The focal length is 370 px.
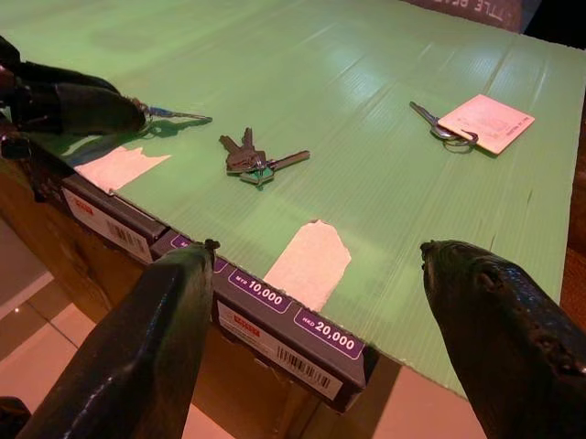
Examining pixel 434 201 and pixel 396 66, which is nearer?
pixel 434 201

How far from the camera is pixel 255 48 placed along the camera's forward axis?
363 millimetres

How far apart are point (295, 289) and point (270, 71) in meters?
0.223

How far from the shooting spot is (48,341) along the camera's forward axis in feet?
2.551

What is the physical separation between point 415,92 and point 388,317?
230 mm

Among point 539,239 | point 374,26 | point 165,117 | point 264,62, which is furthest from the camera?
point 374,26

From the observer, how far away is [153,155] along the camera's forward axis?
24.6cm

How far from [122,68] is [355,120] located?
8.00 inches

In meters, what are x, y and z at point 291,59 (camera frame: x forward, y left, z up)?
(0.354, 0.000, 0.151)

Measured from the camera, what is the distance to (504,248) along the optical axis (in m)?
0.217

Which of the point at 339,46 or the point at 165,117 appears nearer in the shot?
the point at 165,117

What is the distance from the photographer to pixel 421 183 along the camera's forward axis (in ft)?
0.823

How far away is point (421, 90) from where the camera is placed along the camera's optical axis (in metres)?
0.338

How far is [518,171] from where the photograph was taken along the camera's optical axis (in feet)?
0.875

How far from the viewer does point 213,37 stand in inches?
14.59

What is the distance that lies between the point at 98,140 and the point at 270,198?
0.127 metres

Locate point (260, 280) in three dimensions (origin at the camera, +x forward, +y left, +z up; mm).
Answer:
(194, 16, -33)

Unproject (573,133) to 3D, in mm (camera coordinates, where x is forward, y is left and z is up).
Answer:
(301, -232, 69)

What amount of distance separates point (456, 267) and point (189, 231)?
6.24 inches

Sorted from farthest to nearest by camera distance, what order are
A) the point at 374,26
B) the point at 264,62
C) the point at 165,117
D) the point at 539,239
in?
the point at 374,26 > the point at 264,62 > the point at 165,117 > the point at 539,239

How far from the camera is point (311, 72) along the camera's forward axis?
1.118ft

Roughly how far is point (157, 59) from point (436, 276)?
0.323 metres

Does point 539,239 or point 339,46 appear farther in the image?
point 339,46
